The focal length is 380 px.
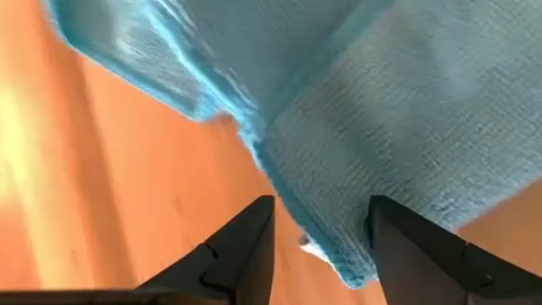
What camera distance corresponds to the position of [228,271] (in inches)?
2.51

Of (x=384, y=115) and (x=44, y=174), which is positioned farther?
(x=44, y=174)

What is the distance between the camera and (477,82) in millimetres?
105

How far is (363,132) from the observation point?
114mm

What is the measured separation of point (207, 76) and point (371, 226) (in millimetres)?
70

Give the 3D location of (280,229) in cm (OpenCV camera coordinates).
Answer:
(0.4, 2.6, 12.8)

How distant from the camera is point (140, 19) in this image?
13.3 cm

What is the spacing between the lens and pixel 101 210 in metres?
0.147

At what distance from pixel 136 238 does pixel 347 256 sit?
0.079 meters

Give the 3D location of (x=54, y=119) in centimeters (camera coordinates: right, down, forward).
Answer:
(-8.5, -1.3, 15.3)

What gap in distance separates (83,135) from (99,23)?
4.3cm

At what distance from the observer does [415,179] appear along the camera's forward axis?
0.111m

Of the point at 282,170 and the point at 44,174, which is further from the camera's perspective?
the point at 44,174

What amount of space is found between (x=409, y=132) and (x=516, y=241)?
4.6cm

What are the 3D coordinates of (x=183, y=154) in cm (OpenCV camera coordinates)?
(-3.1, 0.1, 13.8)

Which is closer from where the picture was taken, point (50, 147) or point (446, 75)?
point (446, 75)

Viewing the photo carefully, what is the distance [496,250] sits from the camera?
11.0 cm

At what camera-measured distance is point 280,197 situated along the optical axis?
119mm

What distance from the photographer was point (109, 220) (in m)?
0.146

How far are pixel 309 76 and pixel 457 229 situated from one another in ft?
0.212

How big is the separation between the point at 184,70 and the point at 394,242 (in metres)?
0.088
